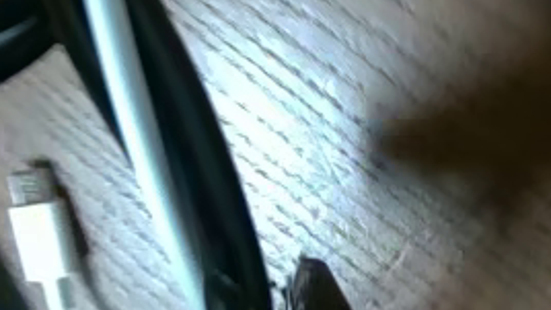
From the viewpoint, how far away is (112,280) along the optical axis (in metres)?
0.145

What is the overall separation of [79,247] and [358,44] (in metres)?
0.077

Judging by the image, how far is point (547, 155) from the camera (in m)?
0.103

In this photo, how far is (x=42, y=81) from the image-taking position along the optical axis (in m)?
0.131

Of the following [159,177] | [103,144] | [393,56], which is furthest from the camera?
[103,144]

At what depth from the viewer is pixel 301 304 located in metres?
0.084

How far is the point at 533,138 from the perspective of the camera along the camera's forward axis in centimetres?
10.2

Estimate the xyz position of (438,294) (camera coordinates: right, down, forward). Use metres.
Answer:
(0.028, 0.024, 0.118)

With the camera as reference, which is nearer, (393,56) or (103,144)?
(393,56)

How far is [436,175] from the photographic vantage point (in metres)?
0.110

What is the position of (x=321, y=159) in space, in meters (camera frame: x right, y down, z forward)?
(0.008, 0.000, 0.116)

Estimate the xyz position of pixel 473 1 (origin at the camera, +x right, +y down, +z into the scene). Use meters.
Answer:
(0.029, -0.023, 0.097)

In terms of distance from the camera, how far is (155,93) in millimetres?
83

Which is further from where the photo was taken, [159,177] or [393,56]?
[393,56]

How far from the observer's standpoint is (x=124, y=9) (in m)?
0.080

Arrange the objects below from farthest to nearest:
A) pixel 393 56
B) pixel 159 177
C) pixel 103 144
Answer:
pixel 103 144
pixel 393 56
pixel 159 177

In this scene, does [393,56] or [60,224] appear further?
[60,224]

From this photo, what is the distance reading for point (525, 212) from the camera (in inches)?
4.23

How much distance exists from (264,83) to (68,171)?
0.162 feet

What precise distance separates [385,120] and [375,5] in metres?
0.019

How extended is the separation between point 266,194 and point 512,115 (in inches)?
1.77
